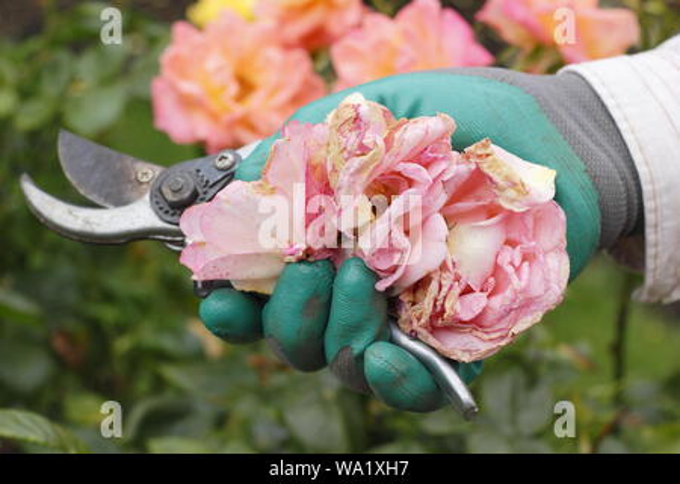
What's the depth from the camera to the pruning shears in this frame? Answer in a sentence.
I'd estimate 0.670 meters.

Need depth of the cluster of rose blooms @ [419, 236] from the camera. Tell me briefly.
Approximately 0.604 meters.

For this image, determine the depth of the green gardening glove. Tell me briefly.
Roughly 0.609 meters from the viewpoint.

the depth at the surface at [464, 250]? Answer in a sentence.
I'd estimate 0.615 meters.

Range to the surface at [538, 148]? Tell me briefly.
Roughly 0.662 meters from the viewpoint.

